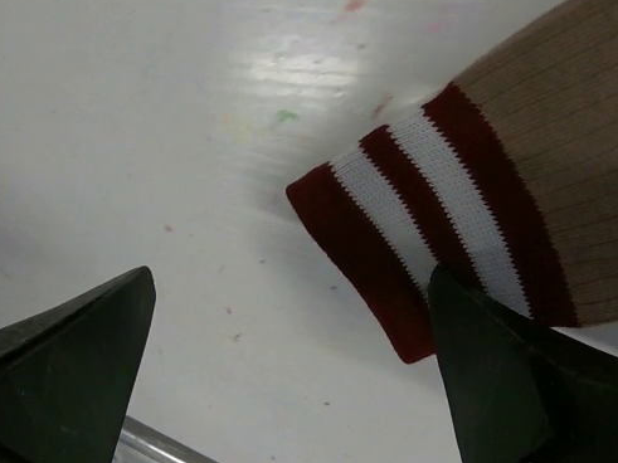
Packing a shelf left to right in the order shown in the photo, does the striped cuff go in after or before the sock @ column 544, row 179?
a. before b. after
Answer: a
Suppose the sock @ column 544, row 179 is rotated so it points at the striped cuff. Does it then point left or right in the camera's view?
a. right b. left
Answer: b
